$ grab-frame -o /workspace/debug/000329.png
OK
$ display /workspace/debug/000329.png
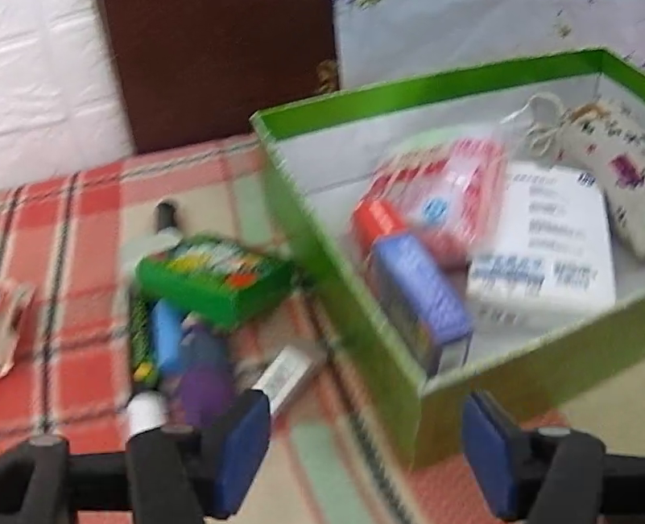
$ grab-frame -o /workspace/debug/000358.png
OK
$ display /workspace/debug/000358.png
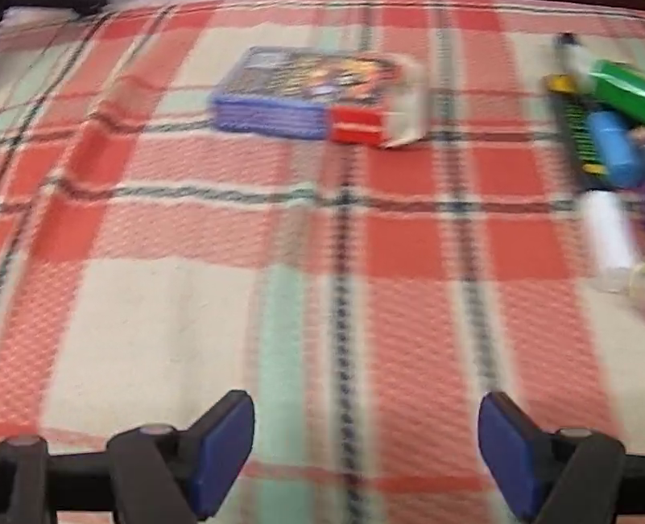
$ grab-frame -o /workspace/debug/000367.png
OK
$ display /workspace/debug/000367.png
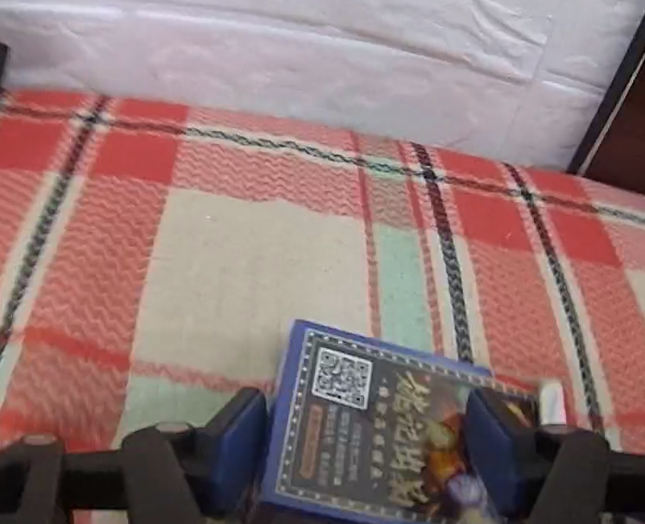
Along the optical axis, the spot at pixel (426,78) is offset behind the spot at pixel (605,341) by 60 millimetres.
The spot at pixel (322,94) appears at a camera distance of 273 millimetres.
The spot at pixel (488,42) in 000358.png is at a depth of 343 millimetres.
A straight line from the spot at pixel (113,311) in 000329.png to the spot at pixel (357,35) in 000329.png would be 269 millimetres long.
